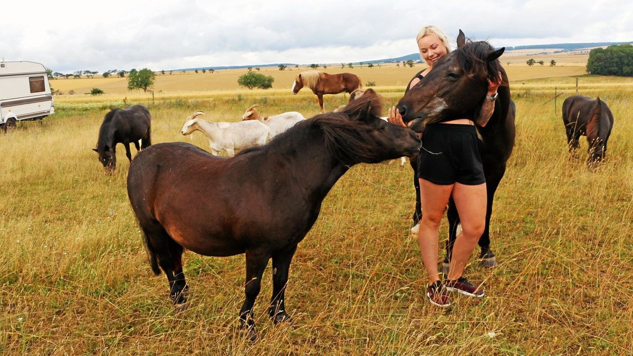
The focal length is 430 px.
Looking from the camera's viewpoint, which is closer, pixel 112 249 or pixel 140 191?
pixel 140 191

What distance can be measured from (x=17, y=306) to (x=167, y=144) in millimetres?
1897

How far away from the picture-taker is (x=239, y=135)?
33.7 feet

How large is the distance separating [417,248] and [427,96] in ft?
7.99

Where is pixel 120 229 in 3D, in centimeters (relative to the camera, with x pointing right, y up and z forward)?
(-250, -66, 541)

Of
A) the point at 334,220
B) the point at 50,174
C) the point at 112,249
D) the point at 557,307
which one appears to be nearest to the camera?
the point at 557,307

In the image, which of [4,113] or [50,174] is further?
[4,113]

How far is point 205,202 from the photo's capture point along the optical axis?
315 cm

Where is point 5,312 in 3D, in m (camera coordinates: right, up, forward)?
(-2.57, -1.11, 3.52)

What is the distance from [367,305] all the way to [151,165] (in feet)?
7.38

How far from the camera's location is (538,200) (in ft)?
21.0

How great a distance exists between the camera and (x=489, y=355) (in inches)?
120

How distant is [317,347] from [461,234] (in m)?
1.54

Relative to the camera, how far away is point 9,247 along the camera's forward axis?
465 cm

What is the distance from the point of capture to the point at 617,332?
10.8 feet

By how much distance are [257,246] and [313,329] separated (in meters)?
0.96

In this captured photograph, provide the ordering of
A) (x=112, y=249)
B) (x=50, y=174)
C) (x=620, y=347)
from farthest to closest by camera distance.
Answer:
(x=50, y=174)
(x=112, y=249)
(x=620, y=347)

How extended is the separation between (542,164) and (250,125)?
651 cm

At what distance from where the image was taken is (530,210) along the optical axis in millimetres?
6129

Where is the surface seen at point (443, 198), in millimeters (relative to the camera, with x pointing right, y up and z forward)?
(1041, -168, 3473)

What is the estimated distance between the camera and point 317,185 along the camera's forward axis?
3.02m

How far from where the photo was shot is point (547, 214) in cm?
585

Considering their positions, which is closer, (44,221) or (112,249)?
(112,249)
